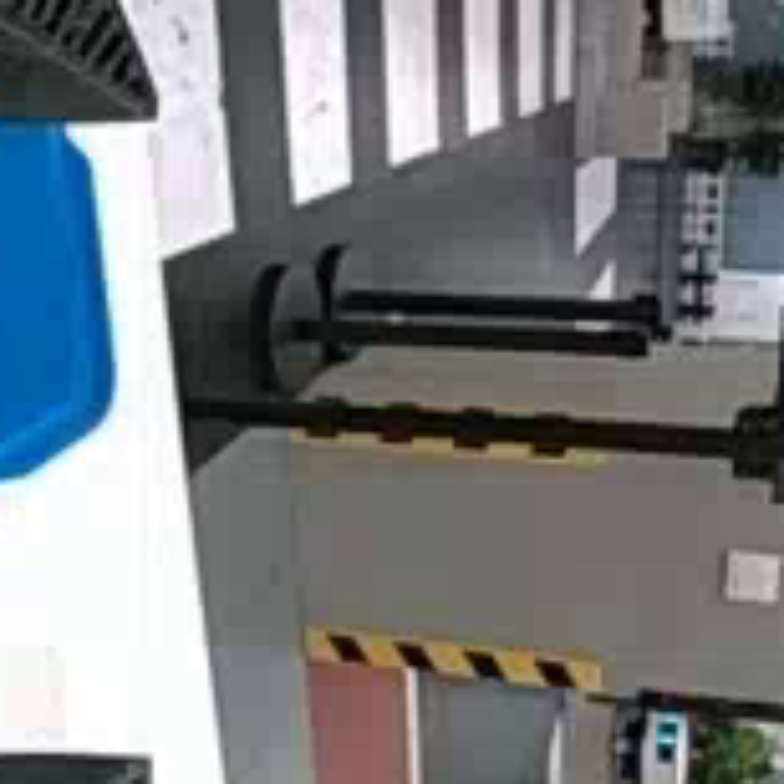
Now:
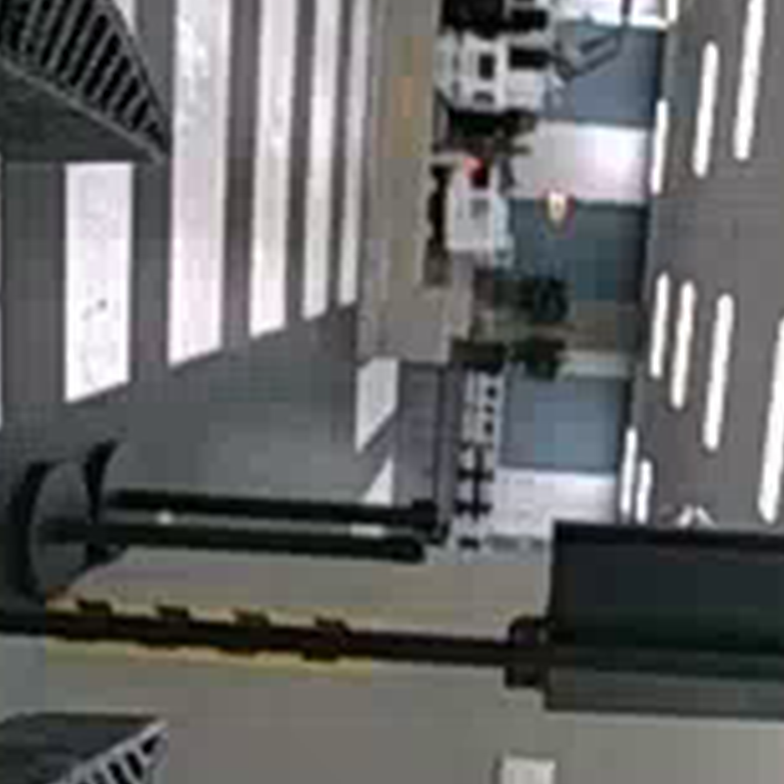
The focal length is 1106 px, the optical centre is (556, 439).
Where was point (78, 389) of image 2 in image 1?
[305, 193]
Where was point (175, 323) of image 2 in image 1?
[393, 123]
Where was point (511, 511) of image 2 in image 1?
[735, 314]
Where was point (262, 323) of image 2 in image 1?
[479, 122]
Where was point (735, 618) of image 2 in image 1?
out of view
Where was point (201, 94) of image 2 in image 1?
out of view
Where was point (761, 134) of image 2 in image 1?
out of view
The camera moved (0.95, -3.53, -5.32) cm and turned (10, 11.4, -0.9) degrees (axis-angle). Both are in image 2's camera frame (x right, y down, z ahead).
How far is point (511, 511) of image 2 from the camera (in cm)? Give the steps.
In image 1: (735, 314)
Lens distortion: small
Without the rotation = (735, 314) rotated by (-10, -11.4, 0.9) degrees = (513, 510)
Disparity in x = 513 - 511 = 2 px, too small to triangulate
Estimated depth ~ 1361.7 cm
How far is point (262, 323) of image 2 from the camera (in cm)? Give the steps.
In image 1: (479, 122)
Lens distortion: small
Without the rotation = (479, 122) rotated by (-10, -11.4, 0.9) degrees = (261, 314)
Disparity in y = 314 - 323 = -9 px, too small to triangulate
Estimated depth ~ 442.8 cm
